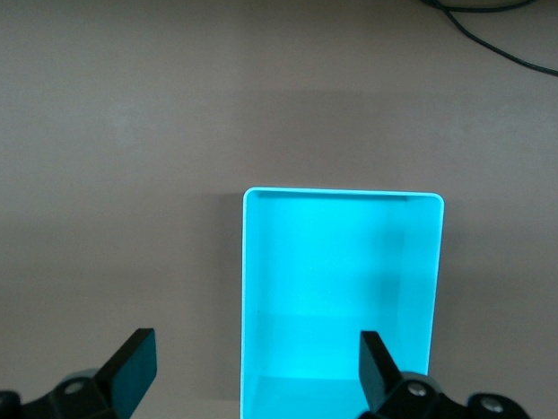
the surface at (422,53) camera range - 48.8 centimeters.
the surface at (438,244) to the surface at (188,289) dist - 36.3 centimeters.
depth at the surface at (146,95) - 50.6 centimeters.
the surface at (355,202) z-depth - 51.3 centimeters.
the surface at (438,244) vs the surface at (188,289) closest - The surface at (438,244).
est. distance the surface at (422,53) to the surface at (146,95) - 40.1 centimeters.
